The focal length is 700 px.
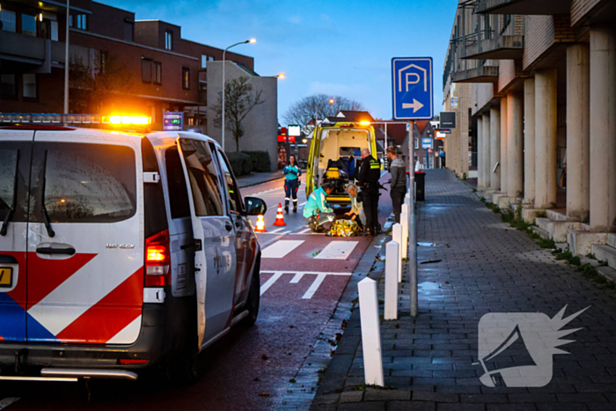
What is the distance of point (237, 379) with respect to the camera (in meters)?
5.53

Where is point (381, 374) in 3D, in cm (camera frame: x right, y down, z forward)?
(53, 121, 498)

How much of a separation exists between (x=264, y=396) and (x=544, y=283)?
211 inches

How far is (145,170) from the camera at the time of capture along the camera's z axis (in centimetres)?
456

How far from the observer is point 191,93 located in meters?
58.5

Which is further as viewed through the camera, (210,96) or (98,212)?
(210,96)

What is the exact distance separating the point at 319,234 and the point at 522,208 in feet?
17.6

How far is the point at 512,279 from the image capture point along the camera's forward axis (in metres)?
9.59

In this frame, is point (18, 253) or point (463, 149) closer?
point (18, 253)

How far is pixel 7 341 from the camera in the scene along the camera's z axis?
4.54m

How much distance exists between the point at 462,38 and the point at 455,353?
1599 centimetres

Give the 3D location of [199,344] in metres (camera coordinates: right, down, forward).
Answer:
(-0.78, 0.99, 4.98)

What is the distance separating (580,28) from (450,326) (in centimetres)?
745

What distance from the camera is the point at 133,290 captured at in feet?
14.8

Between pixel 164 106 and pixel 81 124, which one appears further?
pixel 164 106

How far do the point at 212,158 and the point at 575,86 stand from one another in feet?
28.5

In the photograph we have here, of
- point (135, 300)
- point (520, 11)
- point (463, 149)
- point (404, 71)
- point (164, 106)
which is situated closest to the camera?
point (135, 300)

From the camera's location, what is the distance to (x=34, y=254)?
4.53m

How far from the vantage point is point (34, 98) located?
124ft

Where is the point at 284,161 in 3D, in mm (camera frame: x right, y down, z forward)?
(-2402, -4533, 71688)

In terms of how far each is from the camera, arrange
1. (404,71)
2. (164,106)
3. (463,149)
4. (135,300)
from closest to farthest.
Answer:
(135,300) < (404,71) < (463,149) < (164,106)

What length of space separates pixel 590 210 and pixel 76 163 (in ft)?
31.6

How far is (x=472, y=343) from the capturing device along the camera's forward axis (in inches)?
245
